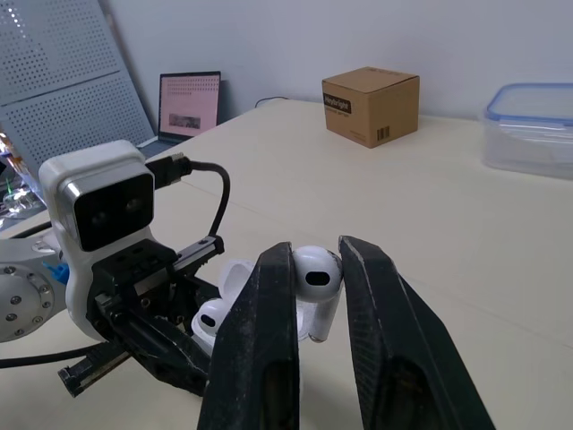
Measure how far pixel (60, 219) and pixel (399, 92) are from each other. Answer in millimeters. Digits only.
504

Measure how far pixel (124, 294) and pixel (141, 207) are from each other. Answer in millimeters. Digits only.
43

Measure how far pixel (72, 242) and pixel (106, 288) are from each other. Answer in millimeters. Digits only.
28

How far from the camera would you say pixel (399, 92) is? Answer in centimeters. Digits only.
53.7

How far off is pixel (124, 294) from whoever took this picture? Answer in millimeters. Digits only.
167

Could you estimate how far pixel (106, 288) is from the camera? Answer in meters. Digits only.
0.171

